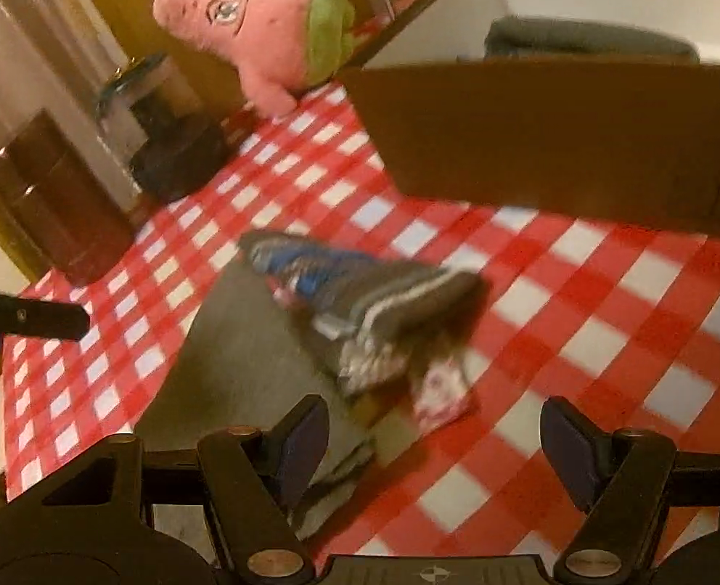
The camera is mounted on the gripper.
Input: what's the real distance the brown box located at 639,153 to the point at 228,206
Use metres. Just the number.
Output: 0.404
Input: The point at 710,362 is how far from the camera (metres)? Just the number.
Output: 0.225
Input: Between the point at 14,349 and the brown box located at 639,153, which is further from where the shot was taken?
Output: point at 14,349
